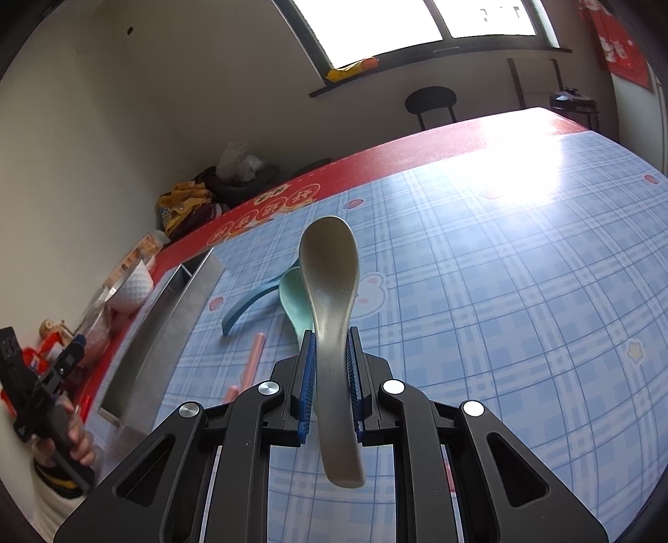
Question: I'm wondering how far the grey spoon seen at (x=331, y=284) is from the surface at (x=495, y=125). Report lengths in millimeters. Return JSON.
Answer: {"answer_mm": 480}

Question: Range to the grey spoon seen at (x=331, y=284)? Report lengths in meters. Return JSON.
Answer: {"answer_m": 0.14}

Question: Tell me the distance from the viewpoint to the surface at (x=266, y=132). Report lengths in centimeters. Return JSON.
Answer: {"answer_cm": 113}

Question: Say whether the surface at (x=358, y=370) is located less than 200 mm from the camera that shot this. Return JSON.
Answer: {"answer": true}

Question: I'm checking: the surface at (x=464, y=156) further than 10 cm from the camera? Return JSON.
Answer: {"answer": true}

